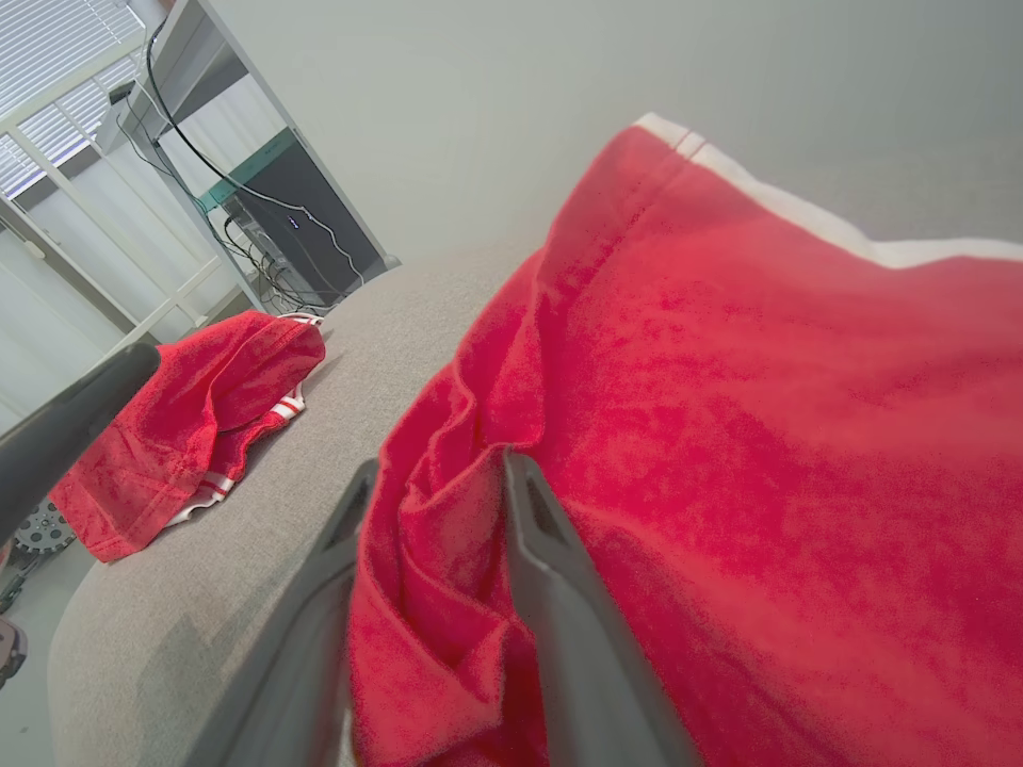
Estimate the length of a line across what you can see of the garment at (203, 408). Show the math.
True span ≈ 23.3 cm
Edges: (85, 545), (283, 317)
Span in the image = √((283 - 85)² + (545 - 317)²) = 302 px
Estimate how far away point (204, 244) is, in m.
2.74
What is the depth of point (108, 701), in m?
0.28
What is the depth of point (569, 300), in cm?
13.5
